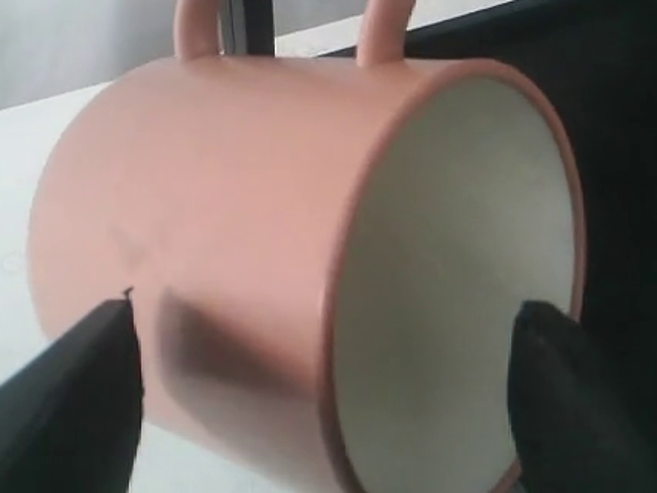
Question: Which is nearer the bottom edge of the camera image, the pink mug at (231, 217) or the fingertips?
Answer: the fingertips

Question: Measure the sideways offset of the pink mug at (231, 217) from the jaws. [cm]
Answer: 1.6 centimeters to the left

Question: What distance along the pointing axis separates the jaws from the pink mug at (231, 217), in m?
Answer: 0.008 meters

